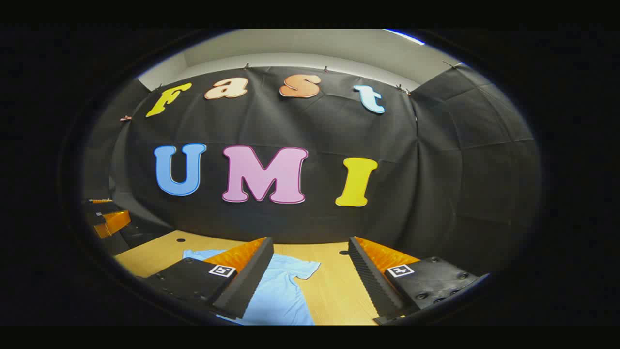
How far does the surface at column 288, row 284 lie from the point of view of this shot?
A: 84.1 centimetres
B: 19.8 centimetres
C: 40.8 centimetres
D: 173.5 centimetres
C
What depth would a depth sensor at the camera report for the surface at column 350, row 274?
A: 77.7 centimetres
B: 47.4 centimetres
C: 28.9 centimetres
B
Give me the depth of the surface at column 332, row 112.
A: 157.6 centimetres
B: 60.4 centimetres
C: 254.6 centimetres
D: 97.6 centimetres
B
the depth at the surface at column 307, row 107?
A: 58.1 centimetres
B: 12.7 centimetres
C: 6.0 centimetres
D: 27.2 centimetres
A
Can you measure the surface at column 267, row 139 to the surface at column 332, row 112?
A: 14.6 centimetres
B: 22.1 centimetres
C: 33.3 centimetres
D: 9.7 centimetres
C
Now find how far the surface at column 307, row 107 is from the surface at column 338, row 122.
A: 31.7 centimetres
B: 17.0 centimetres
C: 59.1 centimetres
B
